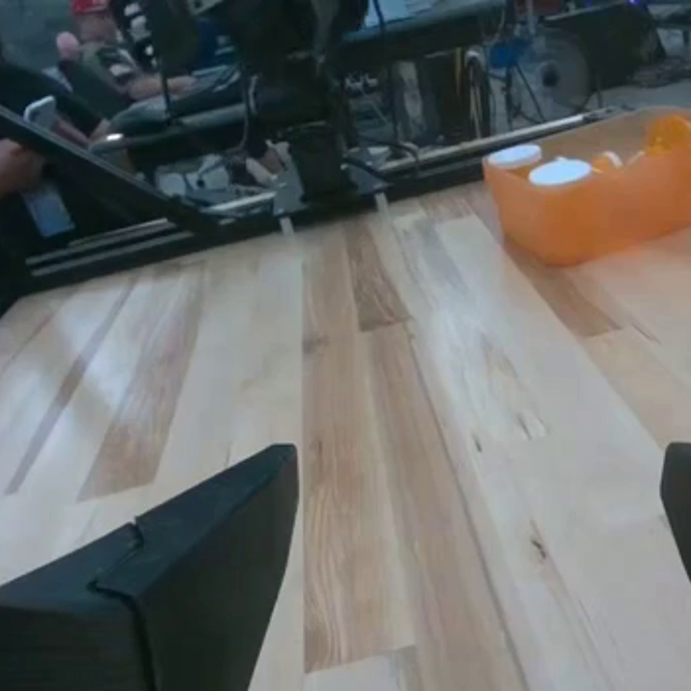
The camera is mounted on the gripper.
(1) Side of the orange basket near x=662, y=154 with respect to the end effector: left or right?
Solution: right
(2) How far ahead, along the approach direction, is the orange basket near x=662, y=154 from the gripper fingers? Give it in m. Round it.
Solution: 0.40
